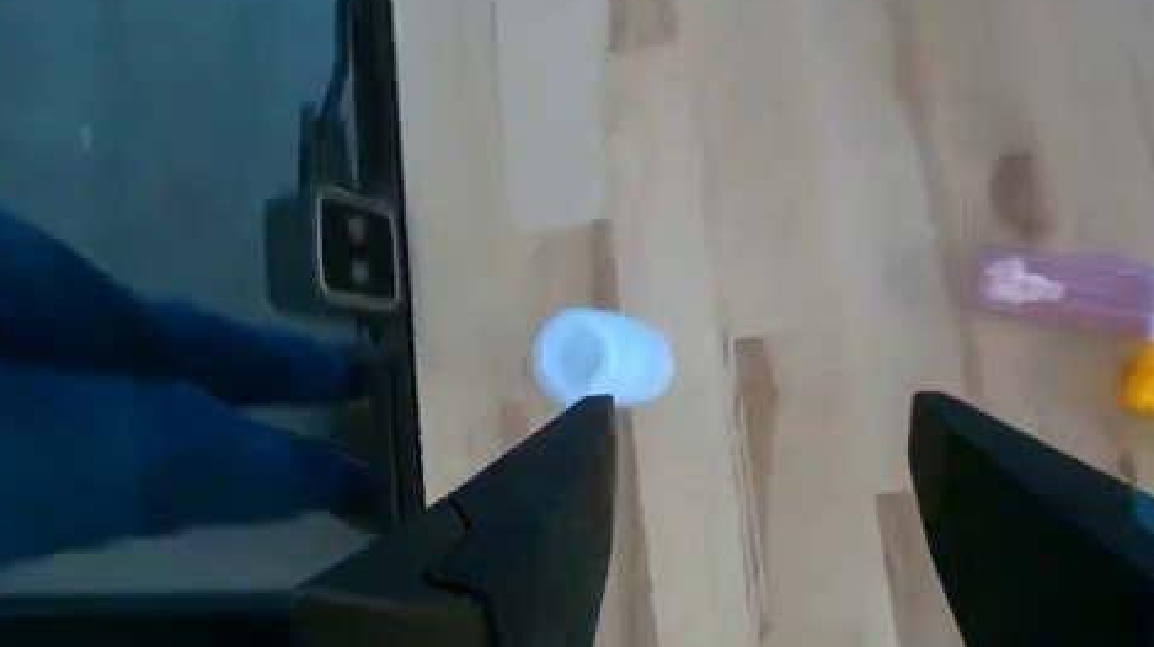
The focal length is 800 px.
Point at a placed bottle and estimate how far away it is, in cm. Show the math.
Pixel: (1123, 296)
Edge pixels: (1081, 323), (1088, 254)
Size in pixels = √((1088 - 1081)² + (323 - 254)²) = 69 px
Real size ≈ 2.4 cm
Distance from the camera = focal length · real size / size in pixels = 800 · 2.4 / 69 = 27.8 cm
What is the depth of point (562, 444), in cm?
8.8
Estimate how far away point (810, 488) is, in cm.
29.1
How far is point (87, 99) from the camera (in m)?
1.52
